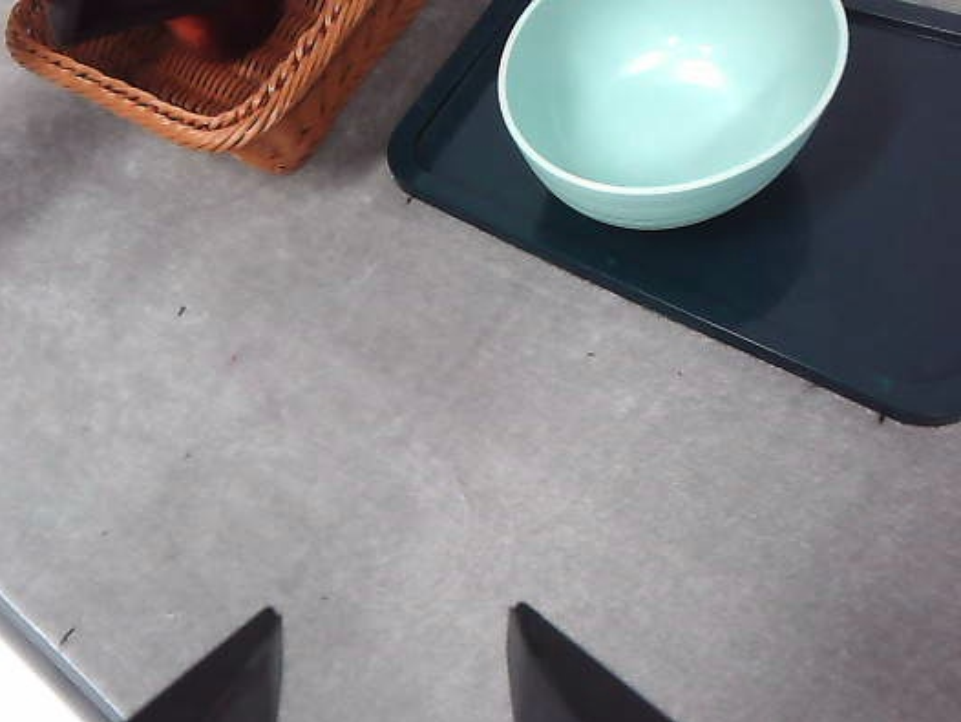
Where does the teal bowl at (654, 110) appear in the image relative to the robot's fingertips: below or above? Above.
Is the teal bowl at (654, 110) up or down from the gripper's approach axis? Up.
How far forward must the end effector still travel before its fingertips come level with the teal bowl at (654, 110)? ~27cm.
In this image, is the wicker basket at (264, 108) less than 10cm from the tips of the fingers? No.
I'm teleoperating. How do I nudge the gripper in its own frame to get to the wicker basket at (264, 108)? Left: 5cm, up: 7cm, forward: 27cm.
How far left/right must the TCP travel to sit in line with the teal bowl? Right: 11cm.
